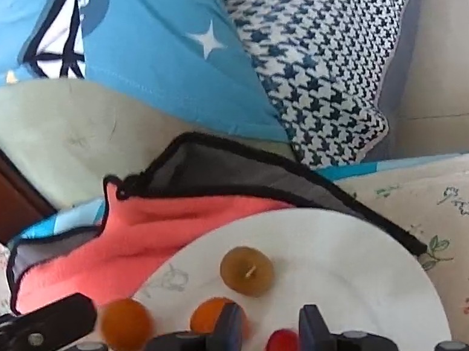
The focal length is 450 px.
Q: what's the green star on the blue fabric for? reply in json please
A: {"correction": "the star on the blue fabric is white, not green", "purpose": "it looks like part of the printed pattern"}
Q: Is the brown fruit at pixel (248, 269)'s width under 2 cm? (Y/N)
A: N.
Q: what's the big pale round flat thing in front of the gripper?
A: a white plate
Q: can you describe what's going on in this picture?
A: a white plate holding a few small round things, in brown, orange and red, sits in front of a dark gripper. behind it there's a coral cloth with a dark edge, along with a bright blue fabric with a white star and a black and white houndstooth one.
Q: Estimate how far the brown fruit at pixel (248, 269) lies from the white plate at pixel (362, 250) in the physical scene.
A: Straight line: 6.0 cm.
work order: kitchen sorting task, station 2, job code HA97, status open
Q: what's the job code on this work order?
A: the job code is HA97.
